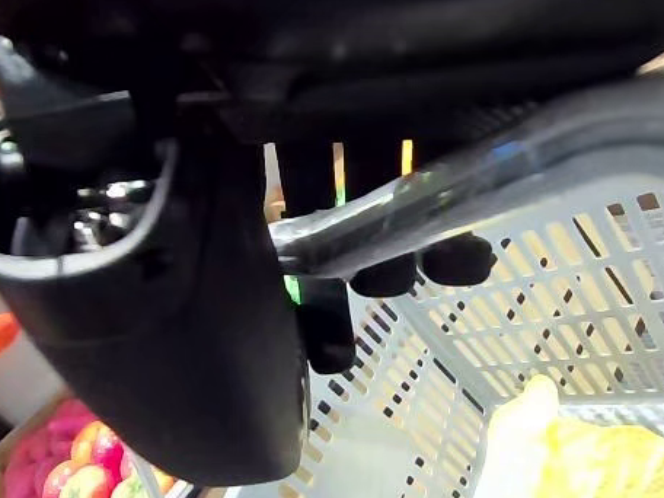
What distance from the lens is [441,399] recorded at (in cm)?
32.7

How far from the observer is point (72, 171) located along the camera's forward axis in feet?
0.196

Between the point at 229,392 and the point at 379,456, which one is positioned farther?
the point at 379,456

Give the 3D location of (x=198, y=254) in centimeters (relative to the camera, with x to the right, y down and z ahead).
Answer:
(-1.7, 0.1, 5.7)

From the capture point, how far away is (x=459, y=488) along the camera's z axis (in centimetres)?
32.4

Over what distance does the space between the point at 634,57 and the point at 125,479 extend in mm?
603

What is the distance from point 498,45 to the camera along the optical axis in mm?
48

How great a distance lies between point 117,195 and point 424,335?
29.5cm

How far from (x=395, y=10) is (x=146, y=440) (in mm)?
77

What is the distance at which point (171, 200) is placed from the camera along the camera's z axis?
5.4cm

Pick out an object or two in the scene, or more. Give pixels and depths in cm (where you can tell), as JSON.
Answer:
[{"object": "pale yellow leafy vegetable", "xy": [605, 489]}, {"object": "basket handle", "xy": [487, 182], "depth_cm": 6.3}]

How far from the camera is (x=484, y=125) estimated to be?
0.202 ft

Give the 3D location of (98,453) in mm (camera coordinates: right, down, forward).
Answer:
(-301, 264, 568)

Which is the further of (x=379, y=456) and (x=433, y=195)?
(x=379, y=456)

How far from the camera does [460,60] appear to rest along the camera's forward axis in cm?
5.0

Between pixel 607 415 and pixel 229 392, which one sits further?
pixel 607 415

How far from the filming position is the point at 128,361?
0.061m

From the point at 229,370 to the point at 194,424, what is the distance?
0.014 meters
